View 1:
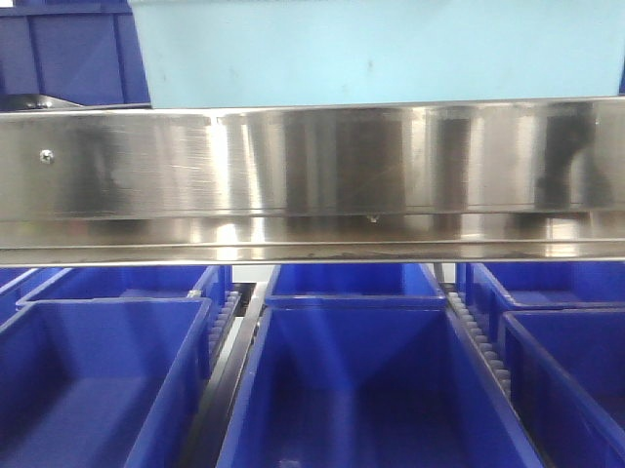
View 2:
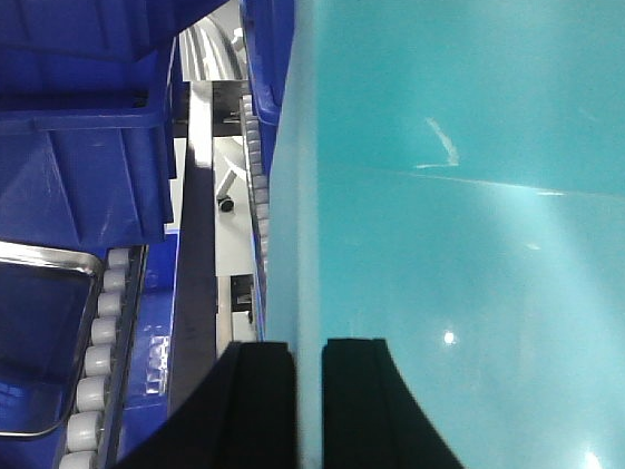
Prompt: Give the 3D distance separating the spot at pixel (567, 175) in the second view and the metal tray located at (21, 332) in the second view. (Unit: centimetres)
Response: approx. 51.6 centimetres

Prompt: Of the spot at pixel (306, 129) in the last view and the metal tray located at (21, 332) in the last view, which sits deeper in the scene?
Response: the metal tray located at (21, 332) in the last view

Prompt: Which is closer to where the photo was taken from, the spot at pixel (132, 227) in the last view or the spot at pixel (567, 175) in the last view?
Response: the spot at pixel (567, 175) in the last view

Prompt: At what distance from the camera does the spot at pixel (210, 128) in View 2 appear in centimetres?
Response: approx. 85.2 centimetres

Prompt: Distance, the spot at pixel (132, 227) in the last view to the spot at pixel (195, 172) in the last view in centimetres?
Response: approx. 13.2 centimetres

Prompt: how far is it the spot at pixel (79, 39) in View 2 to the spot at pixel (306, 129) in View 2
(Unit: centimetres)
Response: approx. 44.8 centimetres

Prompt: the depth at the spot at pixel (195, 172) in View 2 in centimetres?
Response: approx. 71.7 centimetres

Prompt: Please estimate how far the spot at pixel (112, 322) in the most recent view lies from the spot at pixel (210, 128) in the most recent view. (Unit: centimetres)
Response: approx. 40.4 centimetres

